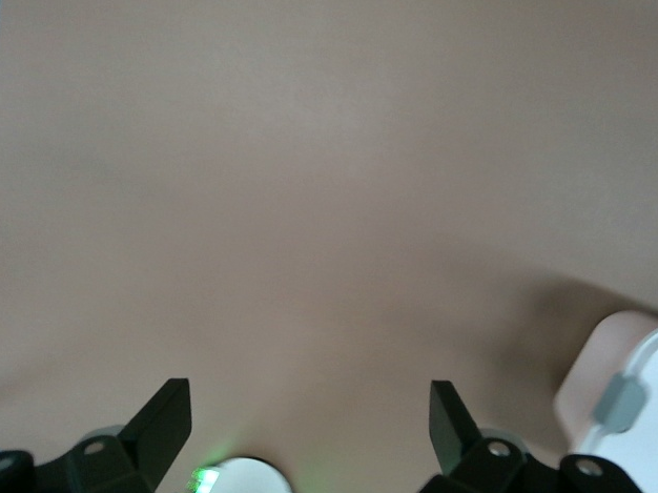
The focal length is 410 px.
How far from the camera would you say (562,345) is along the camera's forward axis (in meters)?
0.59

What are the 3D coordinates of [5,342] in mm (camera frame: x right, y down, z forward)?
(-605, 179, 765)

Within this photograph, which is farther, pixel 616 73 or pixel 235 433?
pixel 235 433

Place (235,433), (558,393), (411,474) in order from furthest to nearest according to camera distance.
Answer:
(235,433) → (411,474) → (558,393)

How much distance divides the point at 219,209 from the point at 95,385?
41.8 cm

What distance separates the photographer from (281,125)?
0.61m

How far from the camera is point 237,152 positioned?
62.6 cm

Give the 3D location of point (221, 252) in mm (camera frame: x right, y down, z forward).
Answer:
(-173, 10, 659)

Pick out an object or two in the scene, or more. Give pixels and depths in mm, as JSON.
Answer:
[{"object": "box", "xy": [616, 395], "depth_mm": 437}]

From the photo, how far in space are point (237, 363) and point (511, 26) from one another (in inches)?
25.55

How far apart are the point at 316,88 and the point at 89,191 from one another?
0.41 metres

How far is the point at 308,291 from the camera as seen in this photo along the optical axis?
0.65 metres

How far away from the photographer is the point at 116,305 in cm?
71.0

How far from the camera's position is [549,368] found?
1.977 feet

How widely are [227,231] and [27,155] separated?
0.37 meters

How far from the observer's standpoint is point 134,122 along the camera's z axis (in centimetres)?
64.5

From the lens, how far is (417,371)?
0.64 meters

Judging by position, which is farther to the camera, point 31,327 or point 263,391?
point 31,327
